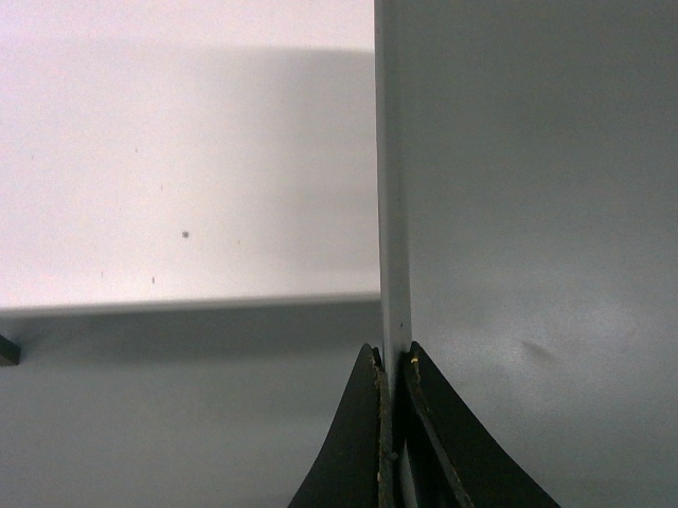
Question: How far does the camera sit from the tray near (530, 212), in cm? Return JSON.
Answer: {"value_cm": 12.0}

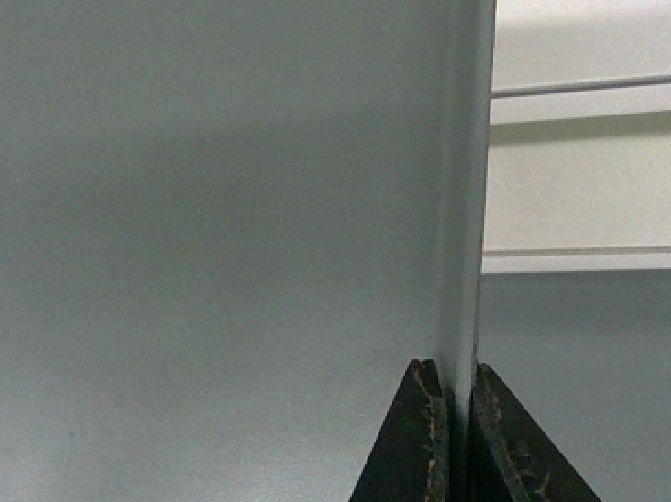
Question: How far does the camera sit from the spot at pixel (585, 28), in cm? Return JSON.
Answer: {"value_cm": 61.6}

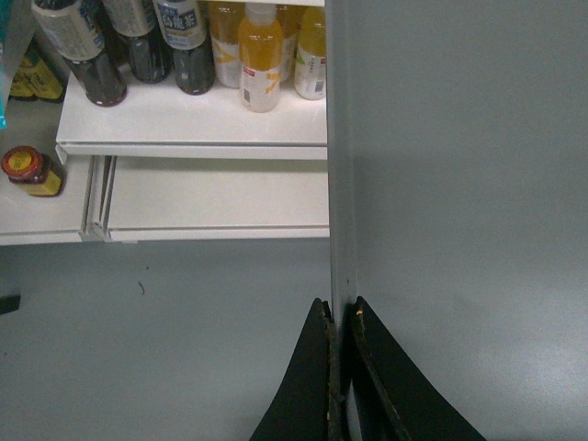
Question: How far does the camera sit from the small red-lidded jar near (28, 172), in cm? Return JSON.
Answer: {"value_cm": 69.8}

